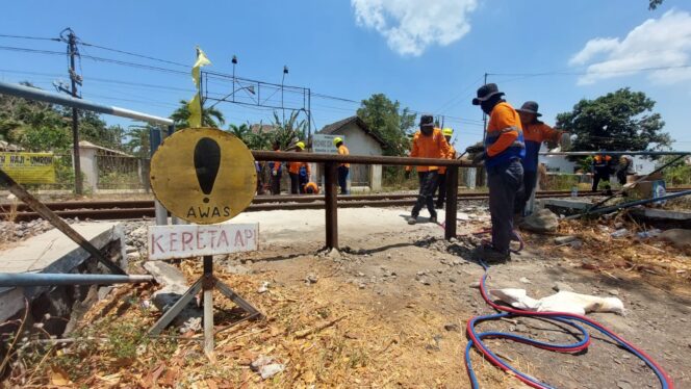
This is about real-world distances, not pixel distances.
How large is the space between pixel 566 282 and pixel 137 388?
11.1ft

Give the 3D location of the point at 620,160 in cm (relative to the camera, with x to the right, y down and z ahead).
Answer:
(953, -117, 1097)

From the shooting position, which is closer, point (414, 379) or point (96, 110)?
point (414, 379)

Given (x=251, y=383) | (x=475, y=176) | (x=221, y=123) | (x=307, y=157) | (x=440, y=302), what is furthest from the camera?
(x=221, y=123)

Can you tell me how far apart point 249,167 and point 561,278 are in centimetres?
308

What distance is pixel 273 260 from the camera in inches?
125

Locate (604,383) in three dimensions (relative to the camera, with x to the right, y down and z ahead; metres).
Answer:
(1.31, 0.96, 1.61)

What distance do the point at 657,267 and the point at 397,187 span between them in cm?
1512

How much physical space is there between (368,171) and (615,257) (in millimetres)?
14551

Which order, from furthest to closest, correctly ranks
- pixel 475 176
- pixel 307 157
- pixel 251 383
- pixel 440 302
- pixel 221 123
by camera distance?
pixel 221 123 > pixel 475 176 > pixel 307 157 > pixel 440 302 > pixel 251 383

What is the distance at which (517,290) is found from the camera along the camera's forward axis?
2.36 m

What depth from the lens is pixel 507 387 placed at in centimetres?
152

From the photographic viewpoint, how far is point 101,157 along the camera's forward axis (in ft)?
44.2

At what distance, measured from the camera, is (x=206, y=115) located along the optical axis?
2144cm

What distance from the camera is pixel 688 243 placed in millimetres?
4125

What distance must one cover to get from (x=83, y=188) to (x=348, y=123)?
55.0ft

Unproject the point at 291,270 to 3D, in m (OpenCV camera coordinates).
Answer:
(-0.49, 0.70, 2.89)

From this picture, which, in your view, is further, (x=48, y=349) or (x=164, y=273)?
(x=164, y=273)

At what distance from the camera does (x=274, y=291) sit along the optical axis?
244cm

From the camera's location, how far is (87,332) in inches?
68.6

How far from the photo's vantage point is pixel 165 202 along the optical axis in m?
1.72

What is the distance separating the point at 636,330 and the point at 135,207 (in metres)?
7.42
